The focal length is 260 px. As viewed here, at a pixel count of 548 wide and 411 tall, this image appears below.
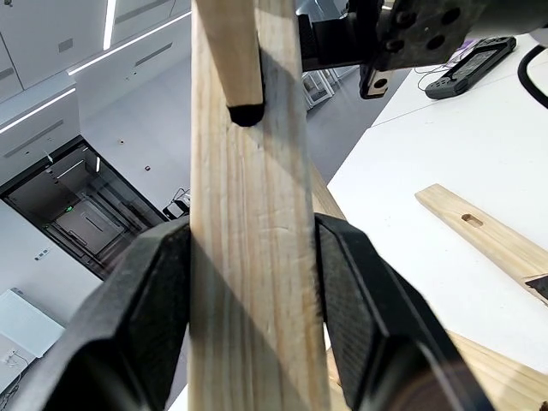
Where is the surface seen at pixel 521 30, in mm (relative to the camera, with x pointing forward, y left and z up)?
(140, -140, 104)

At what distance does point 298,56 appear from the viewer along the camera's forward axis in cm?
9.9

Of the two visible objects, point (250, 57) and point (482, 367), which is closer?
point (250, 57)

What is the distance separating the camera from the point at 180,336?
0.075 m

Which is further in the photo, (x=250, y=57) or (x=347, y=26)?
(x=347, y=26)

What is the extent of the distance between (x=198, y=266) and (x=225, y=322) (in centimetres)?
1.9

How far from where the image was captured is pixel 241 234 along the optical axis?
8.1cm

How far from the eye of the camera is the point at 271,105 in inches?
3.64

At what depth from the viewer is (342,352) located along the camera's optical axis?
66mm

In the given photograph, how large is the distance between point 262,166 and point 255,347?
0.056 metres

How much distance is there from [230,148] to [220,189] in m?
0.015

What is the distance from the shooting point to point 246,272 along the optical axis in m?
0.079

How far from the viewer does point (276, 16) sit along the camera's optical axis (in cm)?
10.2

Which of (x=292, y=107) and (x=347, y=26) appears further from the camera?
(x=347, y=26)

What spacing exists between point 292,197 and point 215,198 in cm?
2.5

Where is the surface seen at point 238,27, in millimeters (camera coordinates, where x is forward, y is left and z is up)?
(66, 8, 48)

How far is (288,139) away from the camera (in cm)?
8.9
